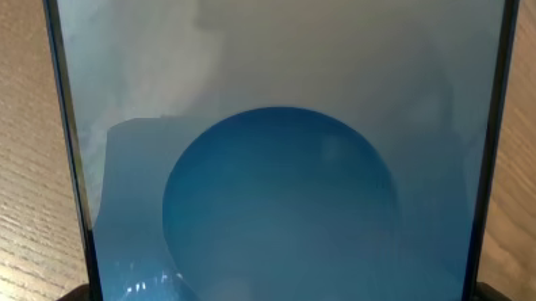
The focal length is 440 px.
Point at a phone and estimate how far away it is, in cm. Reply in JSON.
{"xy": [280, 56], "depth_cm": 7.5}
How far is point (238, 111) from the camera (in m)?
0.078
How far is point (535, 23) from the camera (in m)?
0.362
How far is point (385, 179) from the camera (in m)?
0.082
